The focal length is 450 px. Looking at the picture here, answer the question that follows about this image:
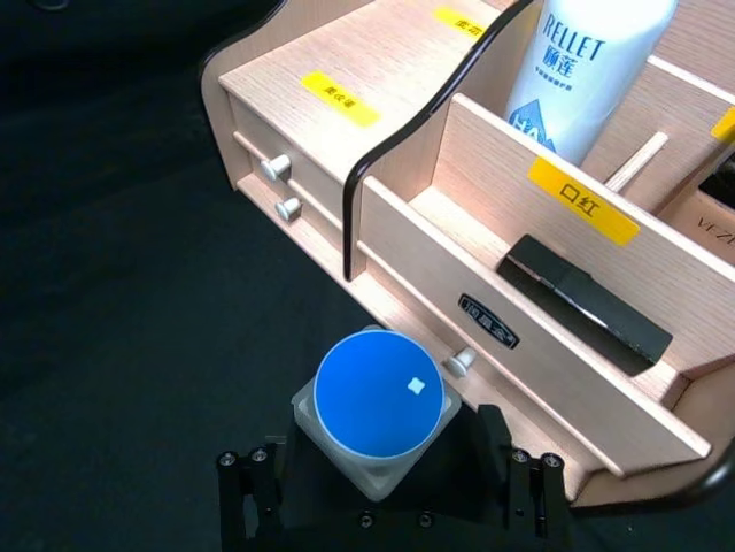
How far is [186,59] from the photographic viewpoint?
14.96 inches

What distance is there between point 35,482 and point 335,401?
15.6cm

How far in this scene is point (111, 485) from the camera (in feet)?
0.702

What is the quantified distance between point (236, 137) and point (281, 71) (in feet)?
0.164

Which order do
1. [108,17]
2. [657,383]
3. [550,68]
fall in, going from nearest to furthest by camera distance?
[550,68], [657,383], [108,17]

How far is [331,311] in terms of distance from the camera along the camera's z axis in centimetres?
26.2

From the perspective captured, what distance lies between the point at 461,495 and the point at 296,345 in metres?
0.113

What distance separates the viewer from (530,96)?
0.611 feet

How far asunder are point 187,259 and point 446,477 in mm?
193

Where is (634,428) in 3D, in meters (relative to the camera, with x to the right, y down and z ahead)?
(0.096, 0.054, 0.160)

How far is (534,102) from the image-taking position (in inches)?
7.34

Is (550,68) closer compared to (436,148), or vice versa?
(550,68)

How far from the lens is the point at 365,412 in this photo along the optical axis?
0.180 metres

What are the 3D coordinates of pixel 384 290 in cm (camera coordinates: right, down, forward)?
(1.1, 0.8, 26.3)

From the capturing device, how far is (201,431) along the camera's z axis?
0.227m

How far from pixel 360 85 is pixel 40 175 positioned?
0.233 m

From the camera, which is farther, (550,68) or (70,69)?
(70,69)

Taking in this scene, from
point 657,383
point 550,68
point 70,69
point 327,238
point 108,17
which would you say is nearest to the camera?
point 550,68

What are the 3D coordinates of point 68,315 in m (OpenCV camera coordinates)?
(-0.169, 0.022, 0.256)

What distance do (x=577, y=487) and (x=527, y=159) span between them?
15.5 centimetres

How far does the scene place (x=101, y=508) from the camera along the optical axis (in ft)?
0.686

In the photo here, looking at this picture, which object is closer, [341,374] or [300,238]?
[341,374]

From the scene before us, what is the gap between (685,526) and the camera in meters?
0.211
